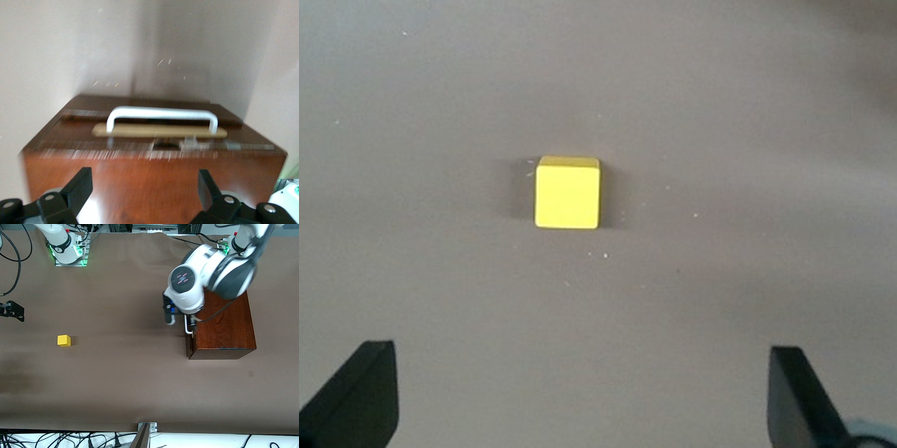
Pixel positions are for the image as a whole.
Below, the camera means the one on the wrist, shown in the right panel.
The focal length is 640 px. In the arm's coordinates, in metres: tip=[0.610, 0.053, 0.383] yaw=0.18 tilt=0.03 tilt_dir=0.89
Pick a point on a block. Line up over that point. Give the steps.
Block: pixel (566, 192)
Spot straight below the gripper: (603, 156)
Offset right in the picture ≈ -0.028 m
Offset up in the picture ≈ -0.021 m
Picture right, in the arm's axes = (cos(yaw), sin(yaw)) = (cos(0.18), sin(0.18)) = (0.984, 0.179)
Picture up, in the arm's axes = (-sin(yaw), cos(yaw)) = (-0.179, 0.984)
Move = offset right · picture right + offset up · picture up = -0.028 · (0.984, 0.179) + (-0.021) · (-0.179, 0.984) = (-0.024, -0.026) m
Target = tip + move = (0.610, 0.053) + (-0.024, -0.026) = (0.586, 0.027) m
Distance to move = √((-0.024)² + (-0.026)²) = 0.035 m
Already lined up (within 0.02 m)? 0.035 ≥ 0.02, so no
